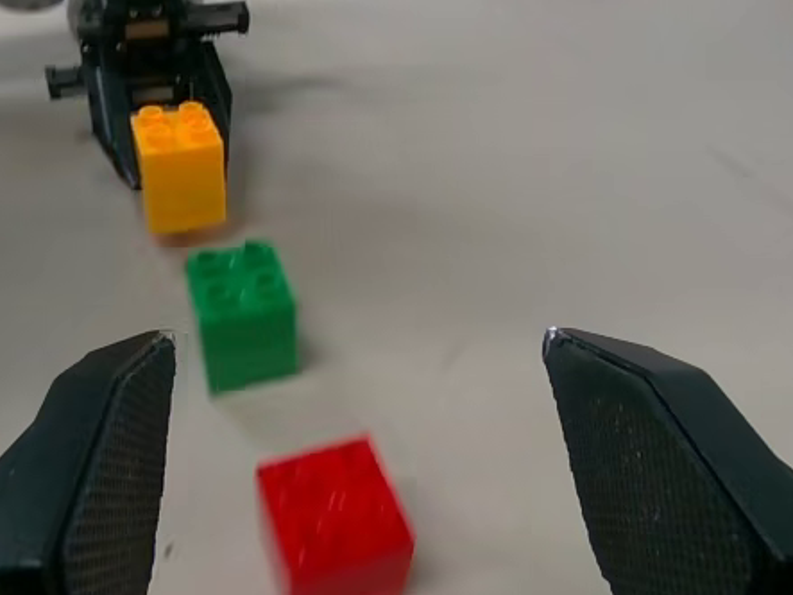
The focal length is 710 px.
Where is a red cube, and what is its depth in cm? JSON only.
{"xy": [333, 527], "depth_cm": 16.9}
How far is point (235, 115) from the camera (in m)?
0.360
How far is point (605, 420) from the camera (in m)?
0.083
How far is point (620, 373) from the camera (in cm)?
7.9
